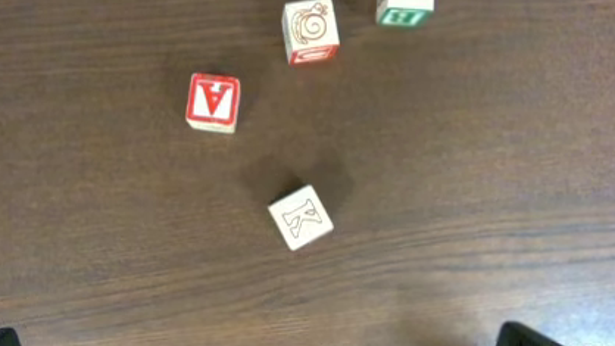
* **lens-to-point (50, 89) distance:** 310 mm
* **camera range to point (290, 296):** 319 mm
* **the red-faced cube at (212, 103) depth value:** 291 mm
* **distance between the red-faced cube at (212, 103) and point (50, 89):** 118 mm
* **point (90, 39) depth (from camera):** 316 mm
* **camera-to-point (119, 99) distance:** 315 mm
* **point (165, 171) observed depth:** 315 mm
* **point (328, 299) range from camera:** 322 mm
